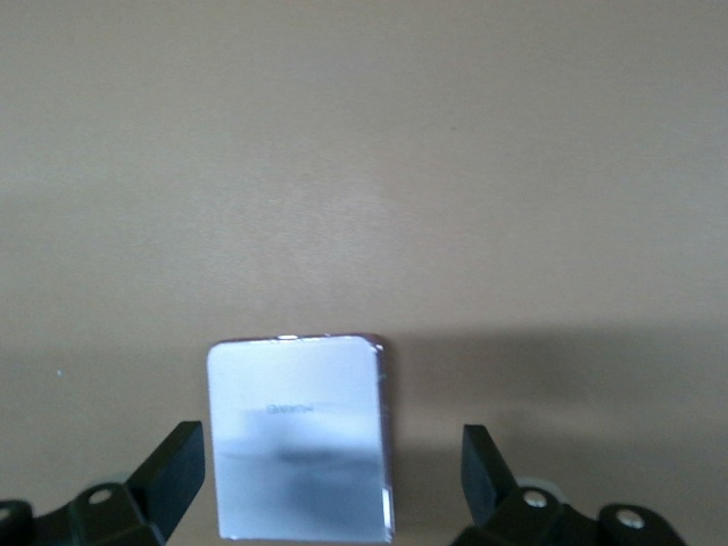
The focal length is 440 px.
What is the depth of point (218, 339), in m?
0.202
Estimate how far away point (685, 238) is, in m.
0.176
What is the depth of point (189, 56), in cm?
21.0
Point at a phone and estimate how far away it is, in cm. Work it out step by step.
Location: (299, 410)
Edges: (213, 446), (387, 435)
Span in pixels = √((387 − 213)² + (446 − 435)²) = 174 px
Physical span ≈ 7.2 cm
Depth = focal length × physical span / span in pixels = 440 × 7.2 / 174 = 18.2 cm
